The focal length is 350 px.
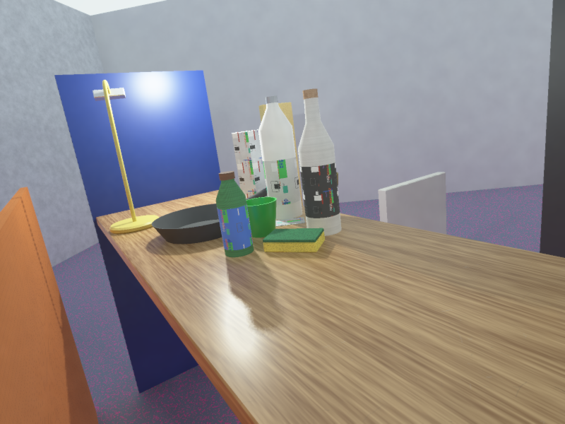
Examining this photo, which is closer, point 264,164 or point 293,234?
point 293,234

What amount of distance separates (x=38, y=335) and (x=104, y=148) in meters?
0.860

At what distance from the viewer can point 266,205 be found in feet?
2.532

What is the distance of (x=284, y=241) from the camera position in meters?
0.678

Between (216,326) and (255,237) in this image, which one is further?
(255,237)

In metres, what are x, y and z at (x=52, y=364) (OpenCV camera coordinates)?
(-0.407, 0.271, 0.624)

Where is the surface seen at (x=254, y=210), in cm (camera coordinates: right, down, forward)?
(-6.1, -0.2, 77.1)

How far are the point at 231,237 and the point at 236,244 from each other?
0.018m

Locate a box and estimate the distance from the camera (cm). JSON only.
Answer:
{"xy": [249, 162], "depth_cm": 105.7}

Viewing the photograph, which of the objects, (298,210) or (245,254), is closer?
(245,254)

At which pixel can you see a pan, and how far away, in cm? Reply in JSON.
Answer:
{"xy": [193, 220], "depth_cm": 99.4}

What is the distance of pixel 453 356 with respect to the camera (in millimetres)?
346

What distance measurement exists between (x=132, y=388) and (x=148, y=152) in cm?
99.5

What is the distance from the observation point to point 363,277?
0.538 meters

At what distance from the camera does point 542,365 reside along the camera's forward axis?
32.0cm

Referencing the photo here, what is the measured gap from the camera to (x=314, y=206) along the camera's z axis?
74.0 centimetres

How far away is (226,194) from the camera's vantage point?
669 mm

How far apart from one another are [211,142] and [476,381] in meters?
1.342

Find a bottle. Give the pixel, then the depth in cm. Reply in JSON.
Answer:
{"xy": [280, 161], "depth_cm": 88.4}

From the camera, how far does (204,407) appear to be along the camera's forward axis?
134.2 cm
